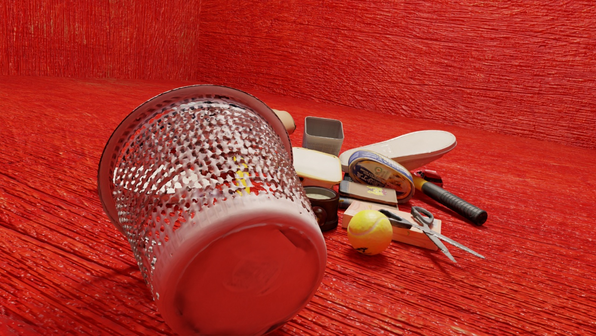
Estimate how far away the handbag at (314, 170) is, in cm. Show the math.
Edge pixels: (293, 166), (341, 166)
True size parallel to the image plane ≈ 9.7 cm
Size in pixels = 341 − 293 = 48 px
Focal length ≈ 430 px
Depth = focal length × true size / size in pixels = 430 × 9.7 / 48 = 86.9 cm
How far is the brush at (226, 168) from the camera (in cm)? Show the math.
Edge pixels: (188, 168), (264, 168)
True size parallel to the image plane ≈ 15.4 cm
Size in pixels = 264 − 188 = 76 px
Depth = focal length × true size / size in pixels = 430 × 15.4 / 76 = 87.1 cm
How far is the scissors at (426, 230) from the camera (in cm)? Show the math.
Edge pixels: (378, 210), (484, 258)
True size parallel to the image plane ≈ 17.9 cm
Size in pixels = √((484 − 378)² + (258 − 210)²) = 116 px
Depth = focal length × true size / size in pixels = 430 × 17.9 / 116 = 66.4 cm
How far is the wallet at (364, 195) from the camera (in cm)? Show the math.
Edge pixels: (339, 187), (397, 200)
True size parallel to the image plane ≈ 11.6 cm
Size in pixels = √((397 − 339)² + (200 − 187)²) = 59 px
Depth = focal length × true size / size in pixels = 430 × 11.6 / 59 = 84.5 cm
